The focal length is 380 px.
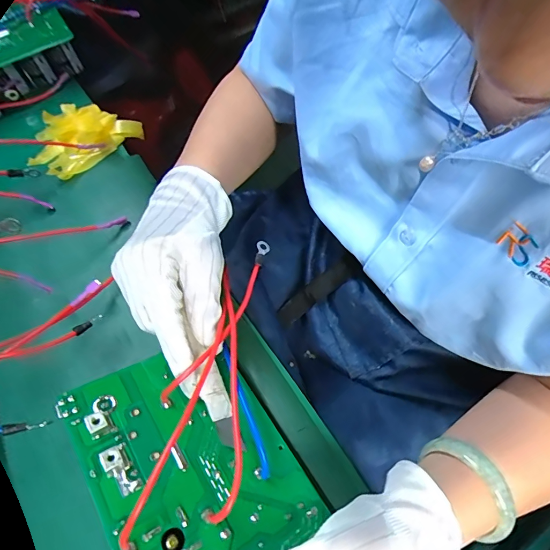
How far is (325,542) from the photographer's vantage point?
7.82 inches

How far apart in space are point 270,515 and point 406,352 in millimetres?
221

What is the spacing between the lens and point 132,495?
210 millimetres

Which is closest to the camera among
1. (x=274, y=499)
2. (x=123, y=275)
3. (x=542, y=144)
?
(x=542, y=144)

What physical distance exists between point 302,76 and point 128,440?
29.4 cm

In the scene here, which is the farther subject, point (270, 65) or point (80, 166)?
point (80, 166)

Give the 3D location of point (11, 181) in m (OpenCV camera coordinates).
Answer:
(-0.260, -0.092, 0.375)

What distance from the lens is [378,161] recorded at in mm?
277

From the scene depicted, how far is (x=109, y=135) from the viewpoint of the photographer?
424 mm

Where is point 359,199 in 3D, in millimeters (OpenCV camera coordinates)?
(73, -65, 325)

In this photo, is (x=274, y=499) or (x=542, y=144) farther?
(x=274, y=499)

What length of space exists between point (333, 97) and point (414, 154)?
90mm

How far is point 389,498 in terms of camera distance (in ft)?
0.753

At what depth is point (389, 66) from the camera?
25.4 cm

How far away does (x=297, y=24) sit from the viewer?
0.283m

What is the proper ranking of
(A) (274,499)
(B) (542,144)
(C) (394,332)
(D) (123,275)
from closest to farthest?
(B) (542,144), (A) (274,499), (D) (123,275), (C) (394,332)

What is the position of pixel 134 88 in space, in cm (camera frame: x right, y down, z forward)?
(-31.1, -41.3, 84.0)

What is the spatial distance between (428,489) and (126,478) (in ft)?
0.603

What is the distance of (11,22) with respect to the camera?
1.496 feet

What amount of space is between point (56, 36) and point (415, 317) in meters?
0.497

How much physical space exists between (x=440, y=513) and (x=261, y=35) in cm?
40.2

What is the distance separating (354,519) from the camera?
21.2cm
